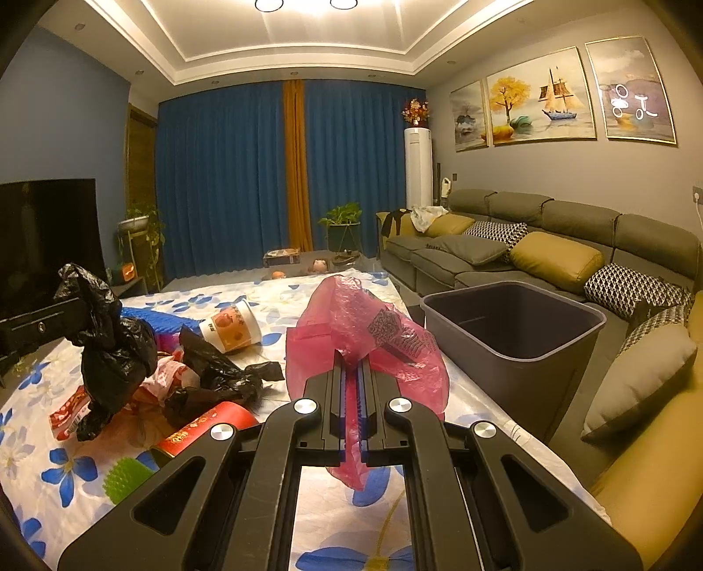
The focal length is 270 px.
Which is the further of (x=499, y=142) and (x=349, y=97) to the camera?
(x=349, y=97)

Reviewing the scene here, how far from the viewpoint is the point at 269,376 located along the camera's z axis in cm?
28.7

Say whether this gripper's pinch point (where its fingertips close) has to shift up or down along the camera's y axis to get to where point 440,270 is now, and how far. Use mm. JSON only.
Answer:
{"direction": "up", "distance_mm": 154}

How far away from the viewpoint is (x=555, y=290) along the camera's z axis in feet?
4.000

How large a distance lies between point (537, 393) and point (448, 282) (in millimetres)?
1508

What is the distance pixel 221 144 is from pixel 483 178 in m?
3.060

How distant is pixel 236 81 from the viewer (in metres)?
2.404

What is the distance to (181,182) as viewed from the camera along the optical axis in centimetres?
273.5

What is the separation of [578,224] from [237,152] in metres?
3.489

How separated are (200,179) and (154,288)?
4.939ft

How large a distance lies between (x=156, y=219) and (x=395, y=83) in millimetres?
3379

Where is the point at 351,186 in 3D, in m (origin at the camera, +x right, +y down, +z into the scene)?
(0.024, -1.283, 3.282)

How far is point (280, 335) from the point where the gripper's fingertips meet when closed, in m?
0.322

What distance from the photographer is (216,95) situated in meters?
2.507

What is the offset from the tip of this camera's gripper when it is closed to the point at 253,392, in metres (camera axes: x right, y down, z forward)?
(-0.103, 0.075, 0.133)

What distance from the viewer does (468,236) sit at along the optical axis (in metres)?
1.942

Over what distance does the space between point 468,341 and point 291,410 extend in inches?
10.24

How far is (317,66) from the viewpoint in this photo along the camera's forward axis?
236.3 cm

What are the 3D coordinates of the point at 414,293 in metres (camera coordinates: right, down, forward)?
(0.556, 0.046, 2.264)

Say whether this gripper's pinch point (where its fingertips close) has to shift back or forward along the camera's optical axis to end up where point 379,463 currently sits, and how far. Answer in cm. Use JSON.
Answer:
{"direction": "back", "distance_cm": 6.2}

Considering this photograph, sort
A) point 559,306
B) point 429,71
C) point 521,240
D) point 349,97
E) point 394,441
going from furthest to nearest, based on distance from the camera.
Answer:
1. point 349,97
2. point 429,71
3. point 521,240
4. point 559,306
5. point 394,441

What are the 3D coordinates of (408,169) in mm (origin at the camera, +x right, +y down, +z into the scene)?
(757, -1513, 3203)

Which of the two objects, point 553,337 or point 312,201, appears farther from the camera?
point 312,201

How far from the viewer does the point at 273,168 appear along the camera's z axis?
299.7 cm

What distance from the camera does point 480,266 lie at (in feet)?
5.437

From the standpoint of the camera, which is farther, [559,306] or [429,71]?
[429,71]

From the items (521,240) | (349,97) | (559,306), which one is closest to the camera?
(559,306)
